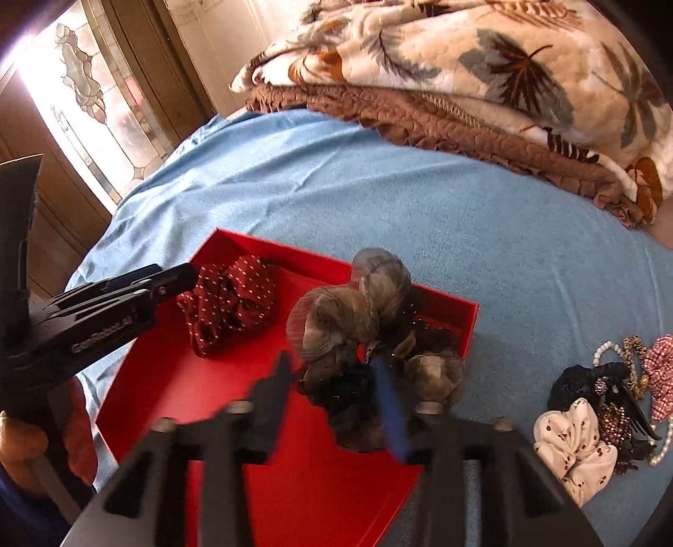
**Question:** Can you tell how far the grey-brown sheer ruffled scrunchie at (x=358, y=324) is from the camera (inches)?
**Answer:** 4.7 in.

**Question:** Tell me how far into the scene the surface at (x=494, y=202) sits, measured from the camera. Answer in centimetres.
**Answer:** 22.6 cm.

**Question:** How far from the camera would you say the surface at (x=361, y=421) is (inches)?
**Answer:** 4.2 in.

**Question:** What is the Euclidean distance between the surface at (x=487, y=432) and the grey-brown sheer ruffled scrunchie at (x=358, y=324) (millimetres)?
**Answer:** 74 mm.

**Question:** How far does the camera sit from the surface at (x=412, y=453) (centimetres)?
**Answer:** 6.0 cm.

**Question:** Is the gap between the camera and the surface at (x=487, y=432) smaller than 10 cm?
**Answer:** Yes.

